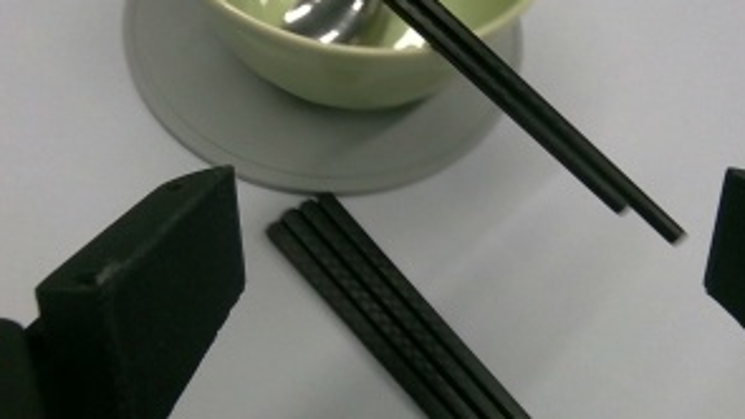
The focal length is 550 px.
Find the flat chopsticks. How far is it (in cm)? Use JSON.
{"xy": [402, 329], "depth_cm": 17.6}
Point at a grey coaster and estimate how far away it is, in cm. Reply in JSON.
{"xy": [205, 124], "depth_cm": 19.5}
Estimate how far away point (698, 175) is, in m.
0.23
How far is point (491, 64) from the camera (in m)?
0.13
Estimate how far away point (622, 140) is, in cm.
22.6
